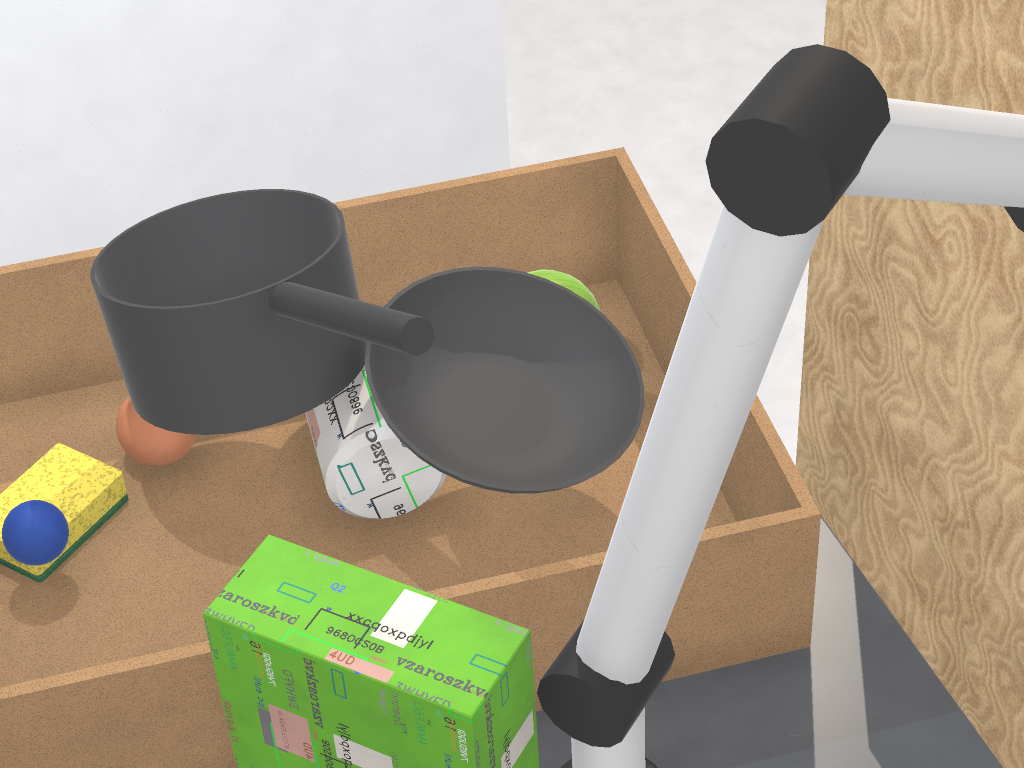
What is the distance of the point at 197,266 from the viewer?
140.4 centimetres

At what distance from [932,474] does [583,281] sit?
33.7 centimetres

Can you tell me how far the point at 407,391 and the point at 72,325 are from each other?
0.906ft

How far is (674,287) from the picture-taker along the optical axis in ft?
4.550

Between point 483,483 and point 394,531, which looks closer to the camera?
point 483,483

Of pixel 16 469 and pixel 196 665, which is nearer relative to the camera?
pixel 196 665

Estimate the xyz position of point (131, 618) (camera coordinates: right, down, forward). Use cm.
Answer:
(-25.0, 15.4, 131.2)

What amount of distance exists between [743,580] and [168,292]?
0.461 metres

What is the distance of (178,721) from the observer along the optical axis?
1.164 m

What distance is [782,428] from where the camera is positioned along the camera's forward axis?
107.79 inches

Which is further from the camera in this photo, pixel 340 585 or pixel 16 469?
pixel 16 469

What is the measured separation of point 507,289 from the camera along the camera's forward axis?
54.59 inches

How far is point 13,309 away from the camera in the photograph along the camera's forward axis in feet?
4.679

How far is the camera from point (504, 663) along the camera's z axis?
1.007 m

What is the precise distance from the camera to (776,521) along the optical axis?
1.189m

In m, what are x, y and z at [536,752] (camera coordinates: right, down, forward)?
(0.013, 0.201, 1.088)

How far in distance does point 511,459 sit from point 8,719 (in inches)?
14.74
